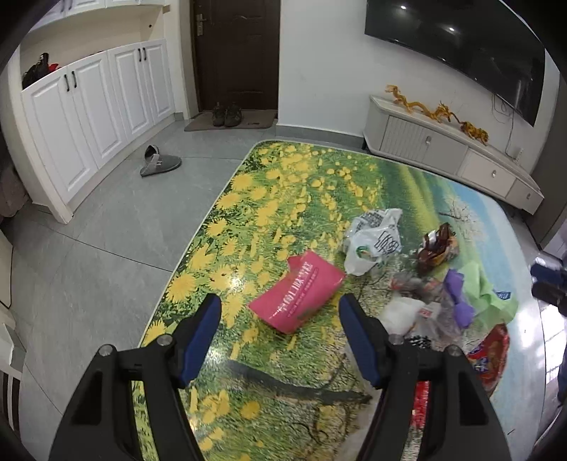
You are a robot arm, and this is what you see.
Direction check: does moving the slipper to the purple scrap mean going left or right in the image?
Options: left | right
right
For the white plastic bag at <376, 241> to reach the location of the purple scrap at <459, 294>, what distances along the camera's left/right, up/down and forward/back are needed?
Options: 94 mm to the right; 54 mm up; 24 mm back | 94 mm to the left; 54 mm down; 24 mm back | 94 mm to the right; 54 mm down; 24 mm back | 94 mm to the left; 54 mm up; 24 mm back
94 mm to the right; 54 mm down; 24 mm back
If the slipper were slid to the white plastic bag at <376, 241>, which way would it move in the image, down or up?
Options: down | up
down
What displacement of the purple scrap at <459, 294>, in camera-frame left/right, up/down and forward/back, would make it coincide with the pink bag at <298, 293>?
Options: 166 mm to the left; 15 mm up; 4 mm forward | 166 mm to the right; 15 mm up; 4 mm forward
166 mm to the left; 15 mm up; 4 mm forward
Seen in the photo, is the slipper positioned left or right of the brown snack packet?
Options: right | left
left
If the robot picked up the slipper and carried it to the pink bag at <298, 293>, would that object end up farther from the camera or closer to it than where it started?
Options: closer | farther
closer
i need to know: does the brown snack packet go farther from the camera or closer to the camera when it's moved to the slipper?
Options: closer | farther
farther
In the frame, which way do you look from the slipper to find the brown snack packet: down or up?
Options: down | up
down
